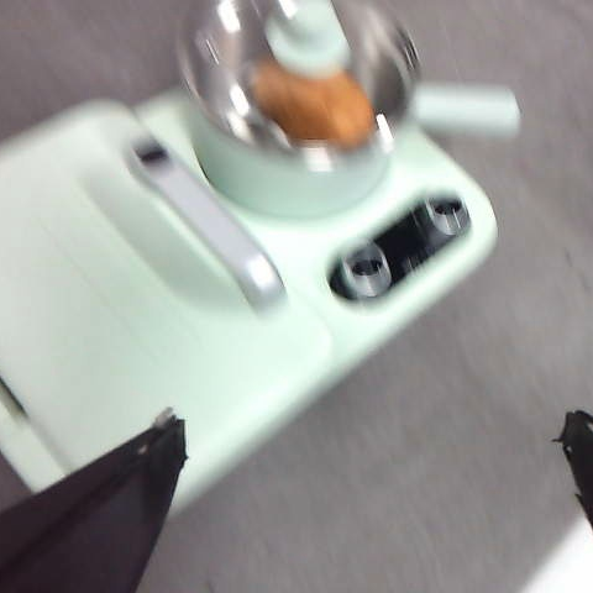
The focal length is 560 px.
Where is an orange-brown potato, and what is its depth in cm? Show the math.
Location: (330, 110)
Endpoints: (255, 93), (374, 116)
Span in the image = sqrt((374 - 255)^2 + (116 - 93)^2) = 121 px
Actual span: about 8.0 cm
Depth = focal length * actual span / span in the image = 560 * 8.0 / 121 = 37.0 cm
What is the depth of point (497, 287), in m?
0.498
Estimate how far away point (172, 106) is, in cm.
44.3
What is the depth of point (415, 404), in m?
0.444
